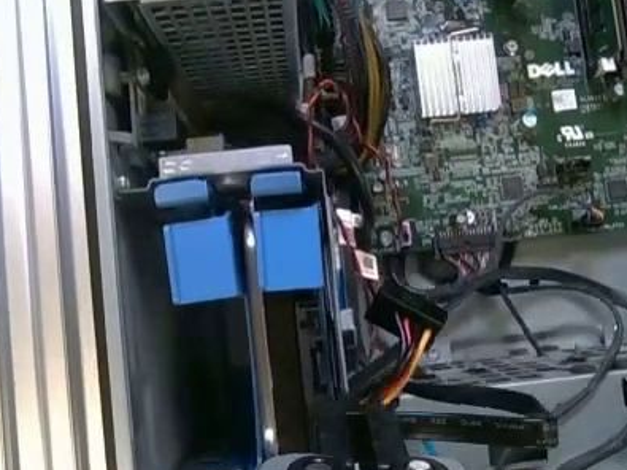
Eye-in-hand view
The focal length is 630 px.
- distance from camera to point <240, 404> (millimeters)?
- approximately 337 mm
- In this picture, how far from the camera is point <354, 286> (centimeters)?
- approximately 28.4 cm
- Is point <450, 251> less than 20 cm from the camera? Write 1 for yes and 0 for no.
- 0
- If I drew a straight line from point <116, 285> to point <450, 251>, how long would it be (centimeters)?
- approximately 19.5 cm
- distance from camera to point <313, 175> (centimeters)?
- approximately 20.6 cm
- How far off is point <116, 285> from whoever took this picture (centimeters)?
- approximately 19.3 cm
